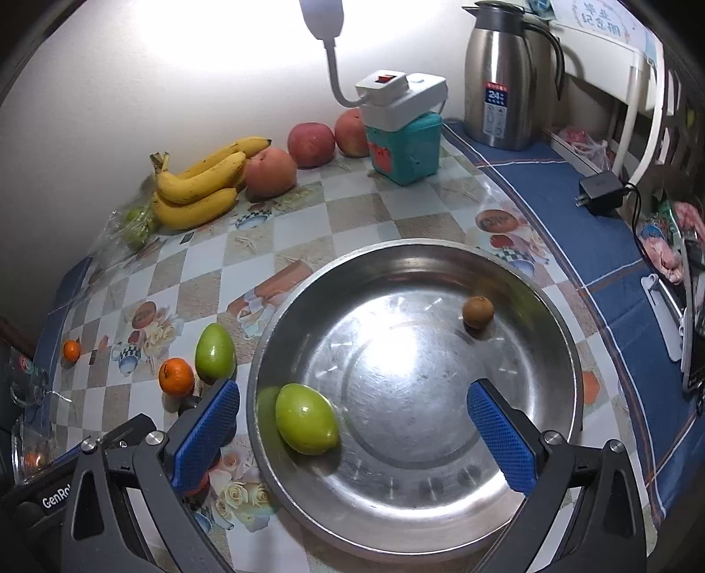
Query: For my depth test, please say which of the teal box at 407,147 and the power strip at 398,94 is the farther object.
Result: The teal box
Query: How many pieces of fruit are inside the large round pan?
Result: There are two pieces of fruit inside the pan.
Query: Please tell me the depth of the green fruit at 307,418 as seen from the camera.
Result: ~15.5 cm
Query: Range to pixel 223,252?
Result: ~30.2 cm
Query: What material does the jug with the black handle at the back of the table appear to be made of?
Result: The jug appears to be made mainly of stainless steel.
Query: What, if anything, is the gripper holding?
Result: Nothing
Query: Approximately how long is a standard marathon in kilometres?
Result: About 42 kilometres
